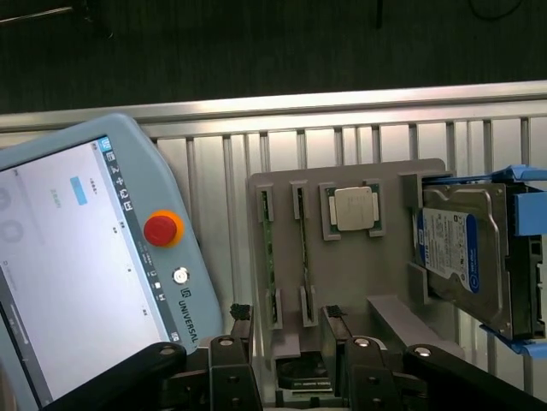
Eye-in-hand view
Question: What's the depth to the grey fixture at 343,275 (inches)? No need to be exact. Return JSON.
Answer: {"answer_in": 14}

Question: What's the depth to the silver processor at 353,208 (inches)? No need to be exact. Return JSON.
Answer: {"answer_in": 13}

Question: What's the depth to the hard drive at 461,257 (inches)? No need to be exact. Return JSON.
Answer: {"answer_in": 10}

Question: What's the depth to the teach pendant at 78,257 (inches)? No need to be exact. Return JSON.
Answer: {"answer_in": 13}

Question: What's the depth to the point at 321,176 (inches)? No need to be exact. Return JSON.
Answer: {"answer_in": 14}

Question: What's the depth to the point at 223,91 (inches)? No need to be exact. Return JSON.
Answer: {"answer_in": 47}

